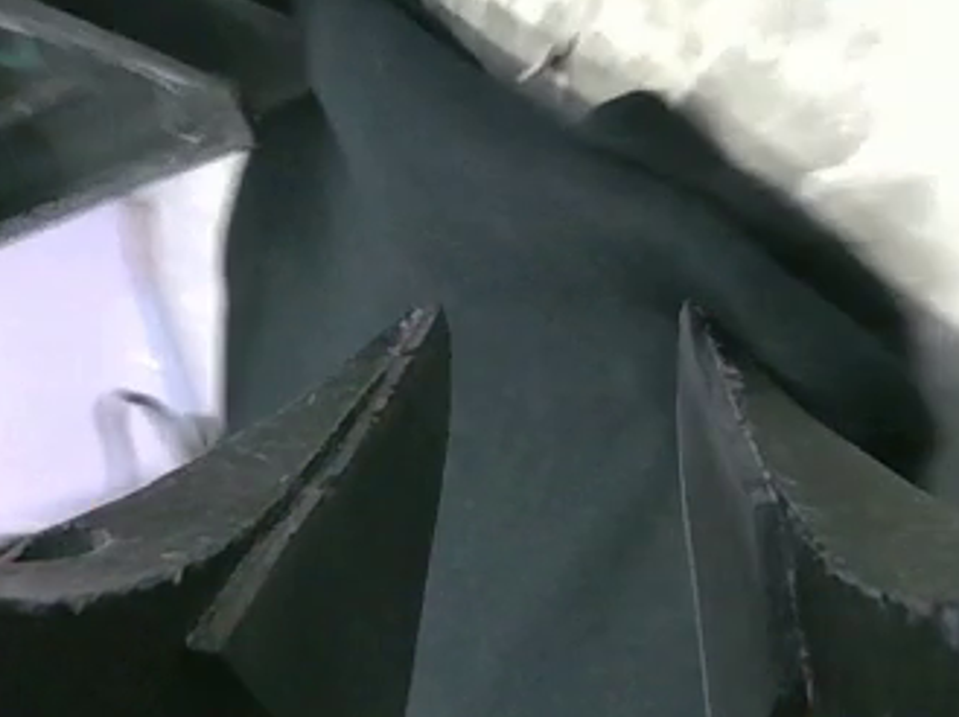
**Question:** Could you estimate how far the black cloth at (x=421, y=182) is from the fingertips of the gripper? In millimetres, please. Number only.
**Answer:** 65

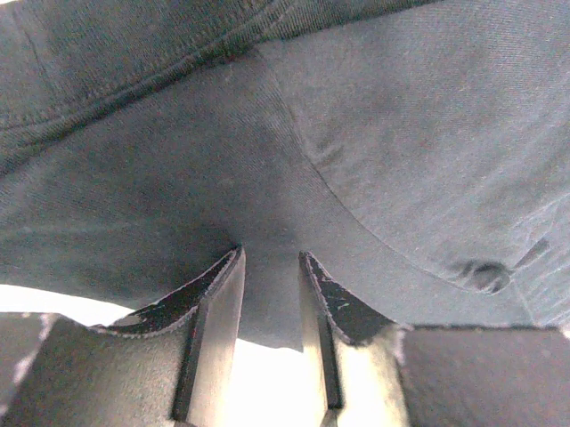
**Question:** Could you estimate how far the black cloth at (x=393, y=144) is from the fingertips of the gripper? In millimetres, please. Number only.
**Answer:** 69

